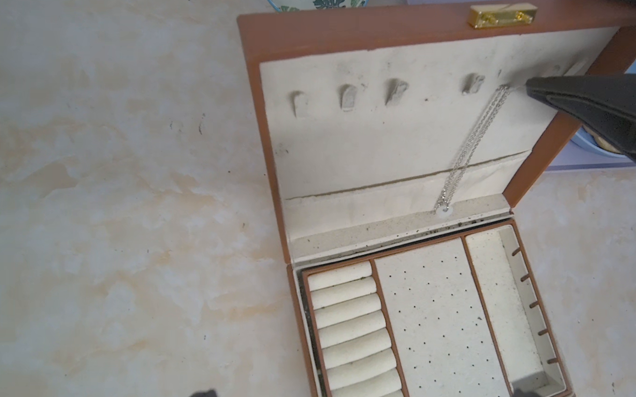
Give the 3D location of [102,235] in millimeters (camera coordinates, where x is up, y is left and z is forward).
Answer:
(-34, 194, 311)

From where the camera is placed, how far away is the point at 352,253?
0.259 m

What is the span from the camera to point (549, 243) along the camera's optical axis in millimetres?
348

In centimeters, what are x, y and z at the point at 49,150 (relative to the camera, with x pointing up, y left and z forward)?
(4.0, 24.7, 33.1)

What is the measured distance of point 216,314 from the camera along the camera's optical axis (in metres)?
0.298

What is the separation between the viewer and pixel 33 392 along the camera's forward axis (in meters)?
0.270

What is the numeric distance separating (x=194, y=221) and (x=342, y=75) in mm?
230

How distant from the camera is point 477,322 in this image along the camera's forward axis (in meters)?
0.253

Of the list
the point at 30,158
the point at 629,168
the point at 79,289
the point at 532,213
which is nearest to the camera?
the point at 79,289

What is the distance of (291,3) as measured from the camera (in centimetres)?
39.5

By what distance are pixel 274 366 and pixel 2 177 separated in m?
0.290

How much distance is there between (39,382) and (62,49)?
293 mm

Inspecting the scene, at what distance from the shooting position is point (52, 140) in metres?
0.333

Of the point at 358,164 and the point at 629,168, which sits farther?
the point at 629,168

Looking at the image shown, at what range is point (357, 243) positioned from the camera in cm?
26.1

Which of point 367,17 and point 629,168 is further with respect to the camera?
point 629,168

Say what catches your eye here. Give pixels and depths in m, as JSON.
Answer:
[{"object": "jewelry box", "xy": [380, 25], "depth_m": 0.134}]

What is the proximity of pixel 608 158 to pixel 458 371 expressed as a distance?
368mm
